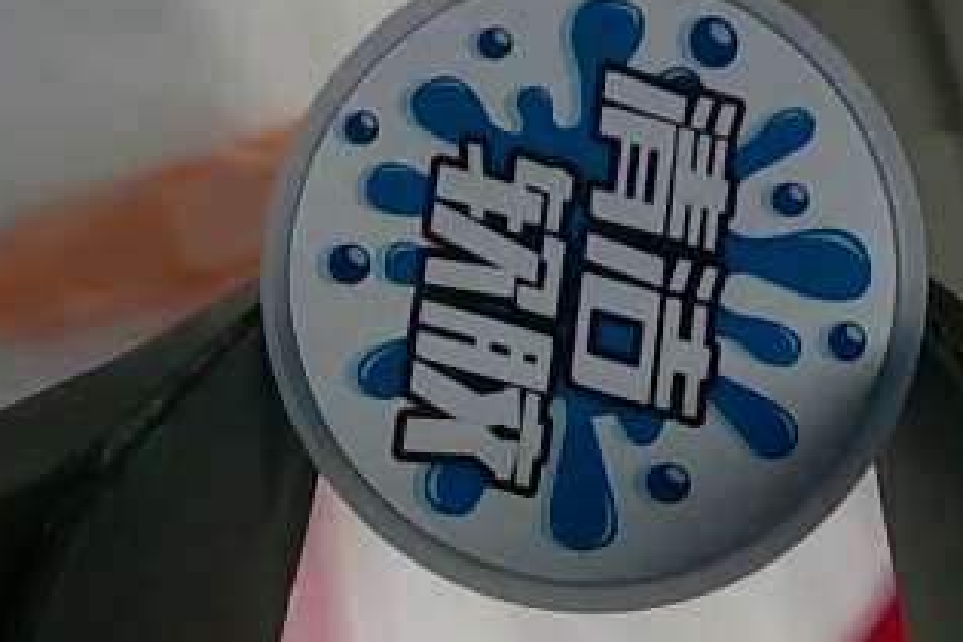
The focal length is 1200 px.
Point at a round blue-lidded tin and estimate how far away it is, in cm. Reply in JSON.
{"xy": [600, 276], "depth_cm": 11.4}
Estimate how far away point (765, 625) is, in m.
0.322
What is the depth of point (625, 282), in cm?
11.4
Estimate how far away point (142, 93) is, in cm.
24.0
